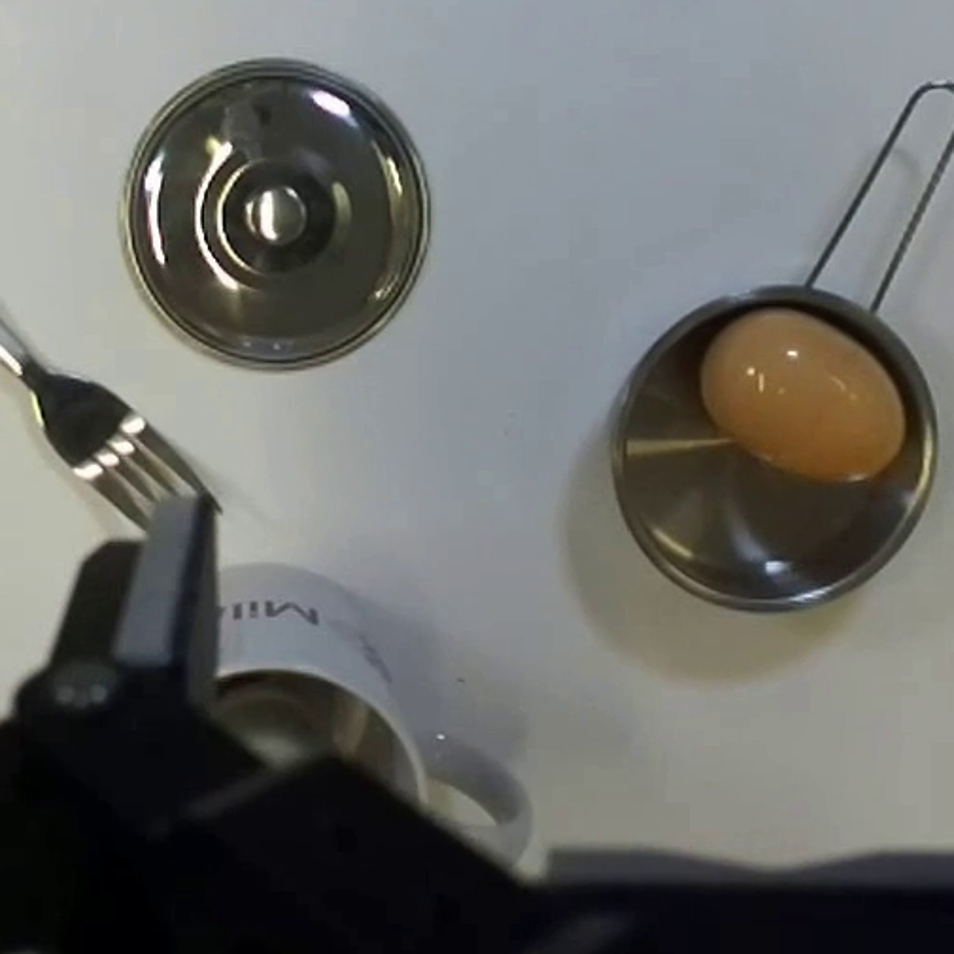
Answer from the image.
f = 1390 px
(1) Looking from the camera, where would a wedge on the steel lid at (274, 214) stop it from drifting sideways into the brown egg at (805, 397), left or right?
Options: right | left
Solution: right
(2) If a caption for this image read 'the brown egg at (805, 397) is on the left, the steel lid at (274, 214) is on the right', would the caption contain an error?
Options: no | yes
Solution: yes
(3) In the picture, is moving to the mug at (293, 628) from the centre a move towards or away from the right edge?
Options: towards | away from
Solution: away from
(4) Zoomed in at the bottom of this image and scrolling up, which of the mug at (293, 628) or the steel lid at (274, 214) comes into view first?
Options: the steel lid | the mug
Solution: the mug
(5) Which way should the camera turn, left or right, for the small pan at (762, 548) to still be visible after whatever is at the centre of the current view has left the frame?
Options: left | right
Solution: right
